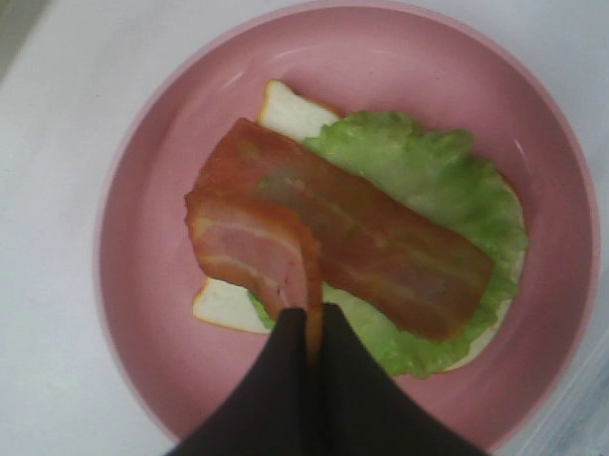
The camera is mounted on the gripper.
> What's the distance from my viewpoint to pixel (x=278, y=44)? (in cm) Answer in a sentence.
From the viewpoint of this photo, pixel (x=278, y=44) is 20.7 cm away.
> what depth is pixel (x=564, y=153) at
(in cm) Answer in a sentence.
The camera sees pixel (x=564, y=153) at a depth of 20.1 cm.
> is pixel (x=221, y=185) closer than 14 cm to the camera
No
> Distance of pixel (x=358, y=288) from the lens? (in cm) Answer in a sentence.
Pixel (x=358, y=288) lies at roughly 20.1 cm from the camera.
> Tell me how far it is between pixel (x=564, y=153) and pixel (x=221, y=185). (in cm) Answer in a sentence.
A straight line from pixel (x=564, y=153) to pixel (x=221, y=185) would be 13.7 cm long.
